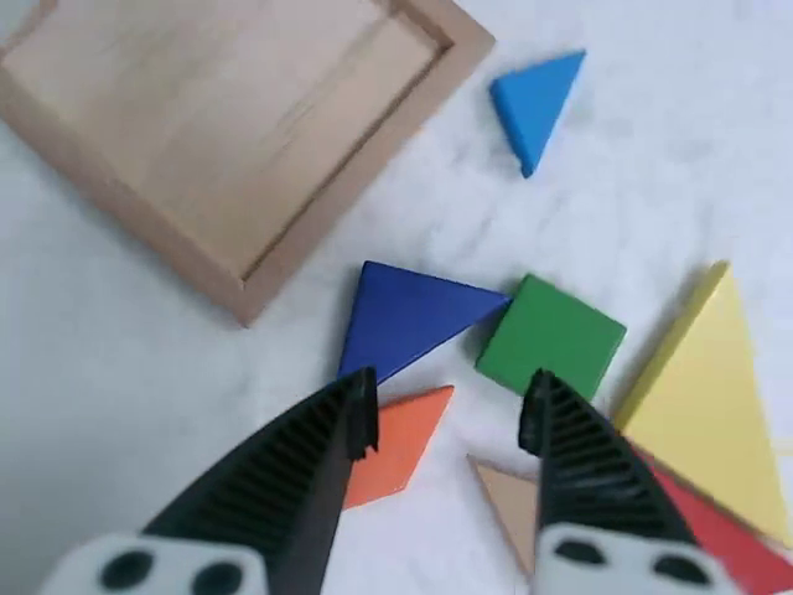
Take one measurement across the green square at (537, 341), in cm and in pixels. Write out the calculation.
Real size ≈ 3.7 cm
Edges: (499, 320), (602, 377)
Size in pixels = √((602 - 499)² + (377 - 320)²) = 118 px
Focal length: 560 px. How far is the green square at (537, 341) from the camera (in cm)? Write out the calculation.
Distance = focal length × real size / size in pixels = 560 × 3.7 / 118 = 17.6 cm
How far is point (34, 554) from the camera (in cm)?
16.8
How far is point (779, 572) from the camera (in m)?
0.18
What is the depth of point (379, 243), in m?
0.19
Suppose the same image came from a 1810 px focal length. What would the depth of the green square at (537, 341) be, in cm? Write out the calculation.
Distance = focal length × real size / size in pixels = 1810 × 3.7 / 118 = 56.8 cm
